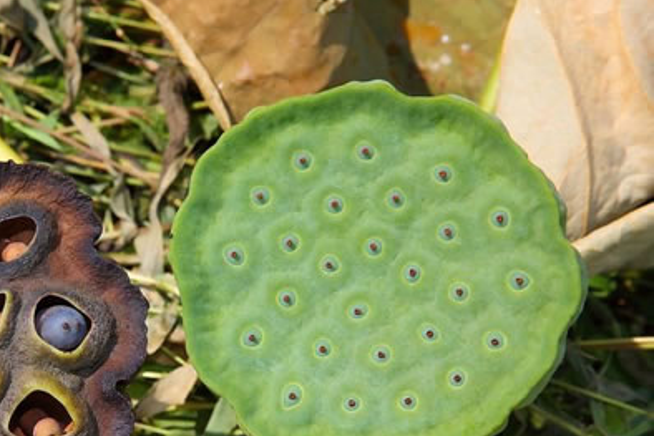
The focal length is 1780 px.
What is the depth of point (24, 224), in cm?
43.2
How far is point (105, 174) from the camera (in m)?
0.556
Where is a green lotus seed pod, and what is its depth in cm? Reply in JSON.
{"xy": [374, 277], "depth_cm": 42.8}
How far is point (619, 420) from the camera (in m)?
0.496
